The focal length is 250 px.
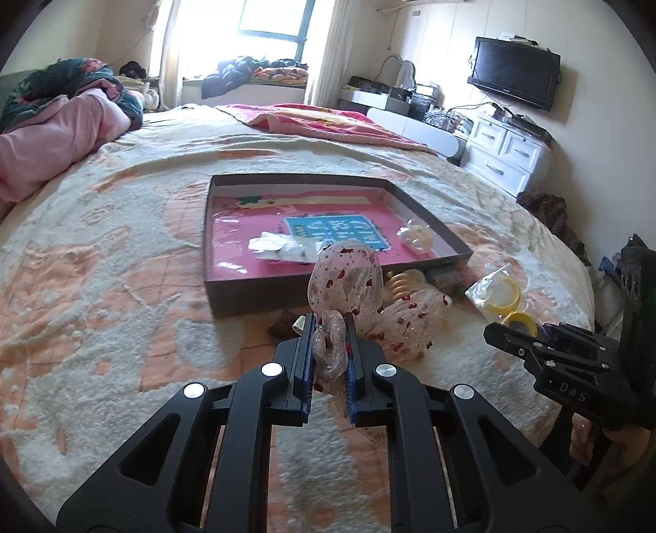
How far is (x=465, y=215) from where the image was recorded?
0.464 m

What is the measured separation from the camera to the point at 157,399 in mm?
116

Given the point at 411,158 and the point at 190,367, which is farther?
the point at 411,158

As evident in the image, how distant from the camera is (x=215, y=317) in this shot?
0.616 ft

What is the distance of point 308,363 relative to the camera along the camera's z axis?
0.267 ft

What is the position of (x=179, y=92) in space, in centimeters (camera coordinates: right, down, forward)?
(-145.6, -166.3, 176.3)

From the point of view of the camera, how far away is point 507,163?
1205 mm

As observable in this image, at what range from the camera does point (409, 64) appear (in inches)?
79.19

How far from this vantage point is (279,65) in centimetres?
223.4

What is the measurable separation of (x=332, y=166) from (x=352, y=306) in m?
0.495

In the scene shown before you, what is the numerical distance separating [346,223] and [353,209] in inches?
2.20

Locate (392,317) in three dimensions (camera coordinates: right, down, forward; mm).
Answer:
(35, 30, 129)

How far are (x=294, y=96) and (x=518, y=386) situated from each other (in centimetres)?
303.6

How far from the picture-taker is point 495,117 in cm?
135.2

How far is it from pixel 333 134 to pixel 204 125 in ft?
1.638

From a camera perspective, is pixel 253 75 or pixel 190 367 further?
pixel 253 75

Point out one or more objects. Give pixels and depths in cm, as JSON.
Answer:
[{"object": "bed", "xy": [123, 230], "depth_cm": 25.6}, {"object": "sheer speckled bow", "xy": [349, 283], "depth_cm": 13.1}]

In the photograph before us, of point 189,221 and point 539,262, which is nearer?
point 189,221
